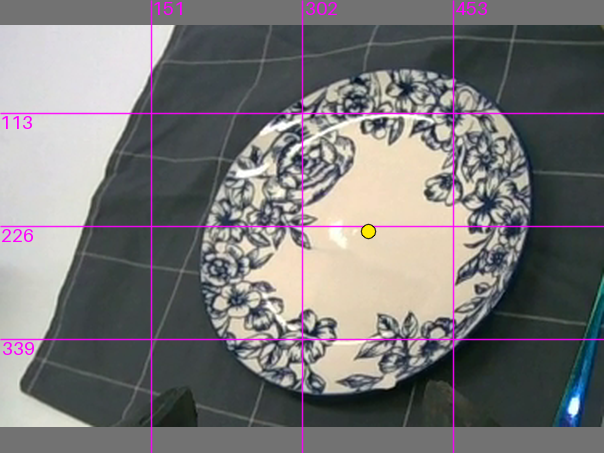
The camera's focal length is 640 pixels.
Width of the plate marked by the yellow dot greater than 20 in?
no
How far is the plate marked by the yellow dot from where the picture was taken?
Depth: 15.4 in.
